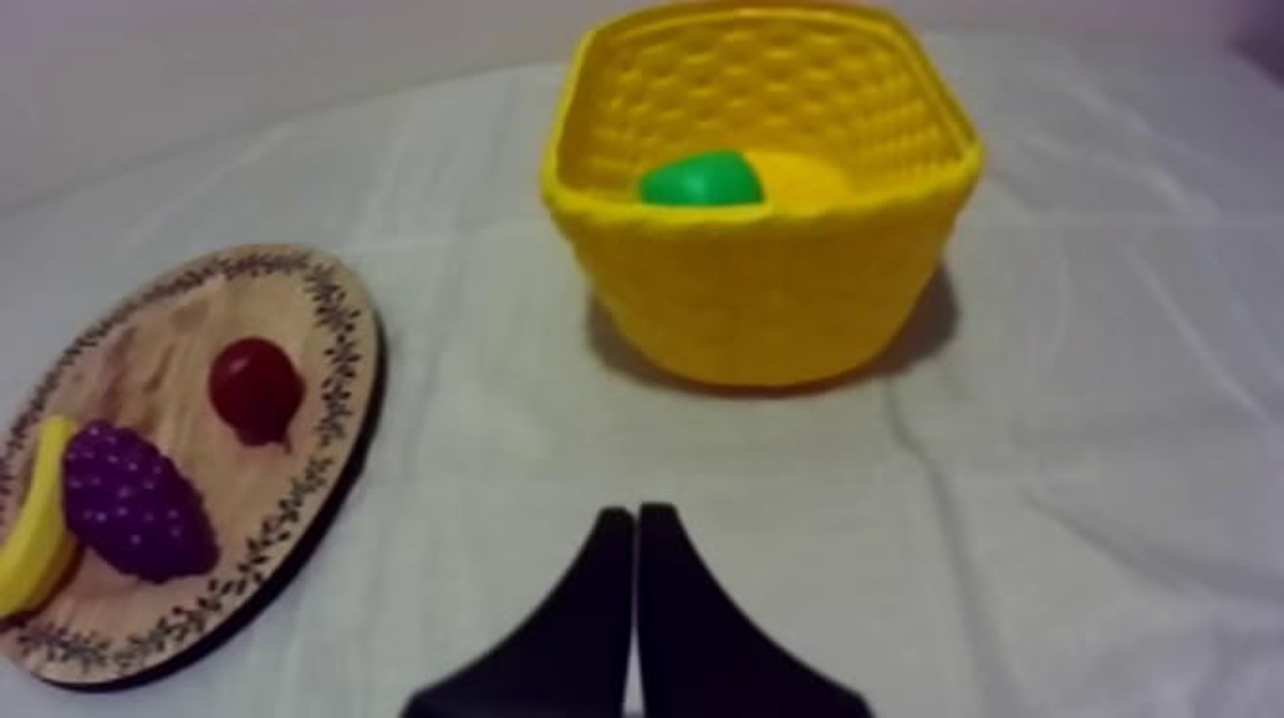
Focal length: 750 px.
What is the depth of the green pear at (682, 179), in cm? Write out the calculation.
True size ≈ 6.1 cm
Edge pixels: (638, 182), (758, 175)
Size in the image = √((758 - 638)² + (182 - 175)²) = 120 px
Distance from the camera = focal length · true size / size in the image = 750 · 6.1 / 120 = 38.1 cm
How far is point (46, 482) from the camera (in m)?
0.286
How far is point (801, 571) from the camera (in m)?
0.270
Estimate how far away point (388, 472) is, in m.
0.320
